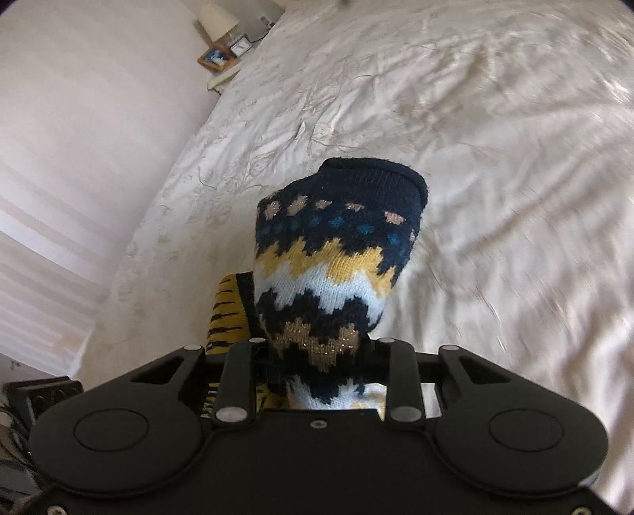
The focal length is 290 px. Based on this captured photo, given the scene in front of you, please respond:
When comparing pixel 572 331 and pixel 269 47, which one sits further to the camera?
pixel 269 47

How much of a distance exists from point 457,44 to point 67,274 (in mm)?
1537

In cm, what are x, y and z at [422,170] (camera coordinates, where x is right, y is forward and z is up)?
(11.8, 32.6, 10.2)

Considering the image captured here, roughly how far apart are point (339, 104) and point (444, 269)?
374 millimetres

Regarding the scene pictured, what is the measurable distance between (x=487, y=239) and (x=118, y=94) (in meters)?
1.64

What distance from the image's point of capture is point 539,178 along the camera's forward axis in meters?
0.24

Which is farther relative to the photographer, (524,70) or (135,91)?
(135,91)

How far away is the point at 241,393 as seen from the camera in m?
0.07

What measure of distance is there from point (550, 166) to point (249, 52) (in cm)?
165.6

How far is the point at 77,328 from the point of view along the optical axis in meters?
0.96

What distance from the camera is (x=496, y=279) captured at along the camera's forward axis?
8.96 inches

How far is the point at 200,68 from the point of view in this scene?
141.0cm

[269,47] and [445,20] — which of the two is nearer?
[445,20]

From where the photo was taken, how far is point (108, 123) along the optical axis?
1.05 m

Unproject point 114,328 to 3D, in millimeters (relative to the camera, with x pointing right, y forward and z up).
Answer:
(-490, 556, -168)

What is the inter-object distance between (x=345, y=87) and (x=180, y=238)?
0.45m

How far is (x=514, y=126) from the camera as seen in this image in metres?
0.27

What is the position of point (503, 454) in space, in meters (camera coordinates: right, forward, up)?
(0.033, 0.038, -0.037)

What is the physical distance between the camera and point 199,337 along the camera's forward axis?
0.41 meters

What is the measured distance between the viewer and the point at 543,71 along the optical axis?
0.896ft

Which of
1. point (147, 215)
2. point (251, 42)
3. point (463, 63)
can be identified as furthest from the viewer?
point (251, 42)

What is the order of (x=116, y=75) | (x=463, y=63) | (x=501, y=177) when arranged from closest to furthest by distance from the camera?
(x=501, y=177) → (x=463, y=63) → (x=116, y=75)

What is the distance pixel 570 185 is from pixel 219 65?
5.952 ft
